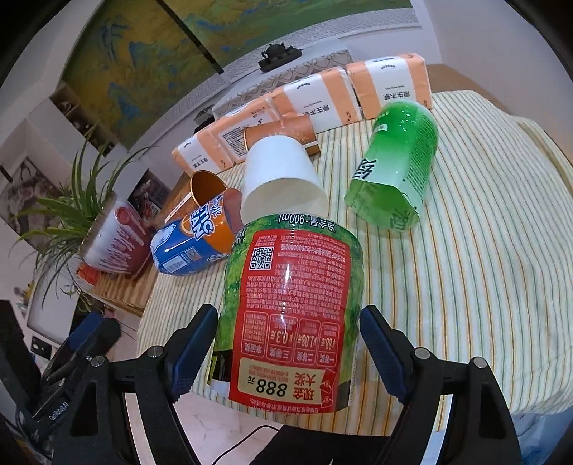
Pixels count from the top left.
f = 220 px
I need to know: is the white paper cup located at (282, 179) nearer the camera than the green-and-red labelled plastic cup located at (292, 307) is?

No.

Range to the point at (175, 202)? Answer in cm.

~26.5 centimeters.

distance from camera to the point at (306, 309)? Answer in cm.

~9.0 centimeters.

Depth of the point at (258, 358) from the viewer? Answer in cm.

~8.3 centimeters.

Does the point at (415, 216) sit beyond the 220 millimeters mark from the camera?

No.

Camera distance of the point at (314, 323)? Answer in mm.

~89 millimeters.

